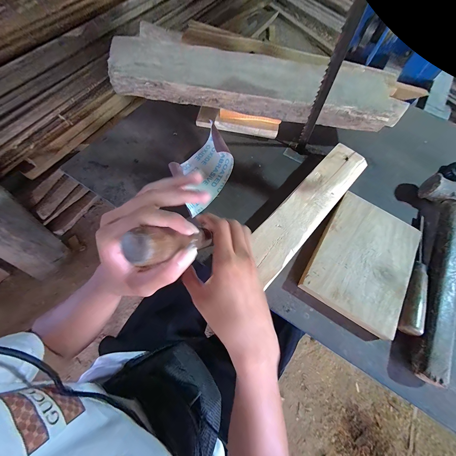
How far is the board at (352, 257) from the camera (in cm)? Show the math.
Edges: (397, 217), (342, 315)
Actual size ≈ 18.6 cm
Size in pixels = √((397 − 342)² + (315 − 217)²) = 112 px
Focal length ≈ 210 px
Depth = focal length × actual size ÷ size in pixels = 210 × 18.6 ÷ 112 = 34.9 cm
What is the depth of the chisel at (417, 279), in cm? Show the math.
Edges: (424, 218), (401, 332)
Actual size ≈ 19.1 cm
Size in pixels = √((424 − 401)² + (332 − 218)²) = 116 px
Depth = focal length × actual size ÷ size in pixels = 210 × 19.1 ÷ 116 = 34.6 cm
